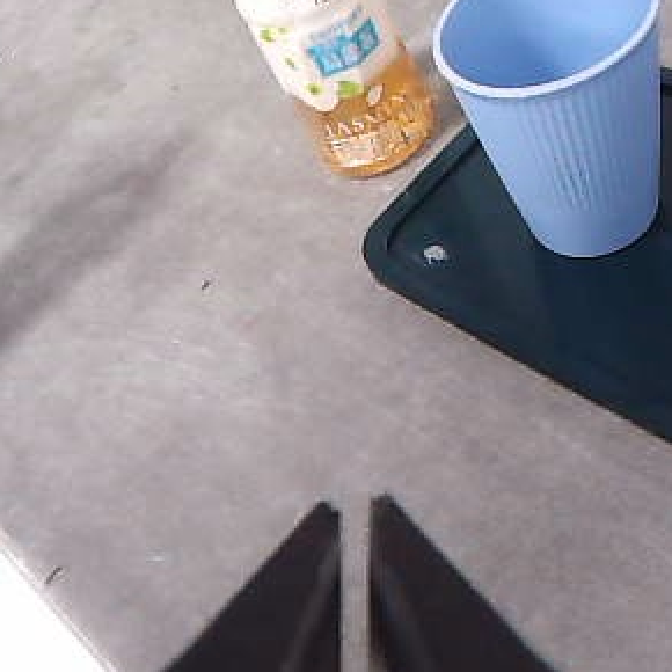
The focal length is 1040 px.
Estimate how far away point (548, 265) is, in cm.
44.6
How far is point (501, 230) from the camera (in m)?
0.467
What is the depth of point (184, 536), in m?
0.430
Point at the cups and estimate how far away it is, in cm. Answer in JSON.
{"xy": [561, 89], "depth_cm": 35.7}
